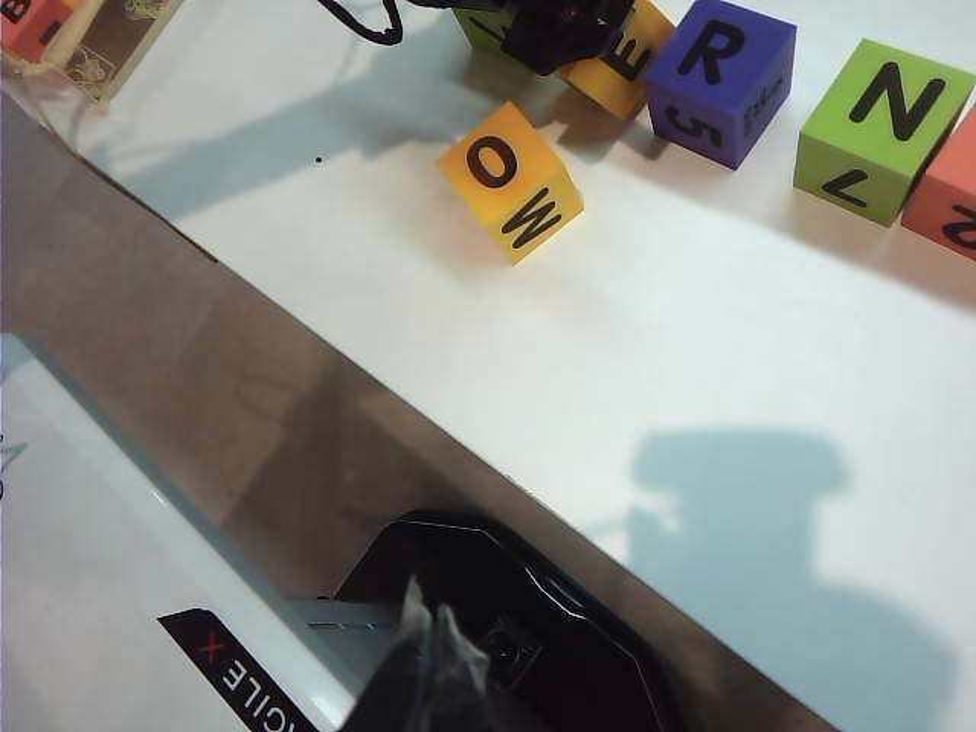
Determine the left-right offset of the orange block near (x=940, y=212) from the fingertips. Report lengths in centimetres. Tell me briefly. From here, 19.6 cm to the right.
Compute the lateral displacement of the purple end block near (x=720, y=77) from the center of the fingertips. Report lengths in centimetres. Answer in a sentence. It comes to 10.6 cm to the right.
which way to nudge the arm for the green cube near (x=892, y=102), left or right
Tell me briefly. Right, that's it.
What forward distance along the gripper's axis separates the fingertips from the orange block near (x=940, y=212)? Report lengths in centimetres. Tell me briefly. 23.2 cm ahead.
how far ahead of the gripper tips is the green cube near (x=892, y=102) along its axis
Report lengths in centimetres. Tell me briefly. Roughly 25.0 cm.
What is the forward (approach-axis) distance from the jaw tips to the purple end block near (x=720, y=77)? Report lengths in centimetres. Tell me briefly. 28.4 cm along the approach axis.
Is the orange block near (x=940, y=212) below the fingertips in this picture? No.
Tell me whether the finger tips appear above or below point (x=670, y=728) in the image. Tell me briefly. In the image, the finger tips are above point (x=670, y=728).
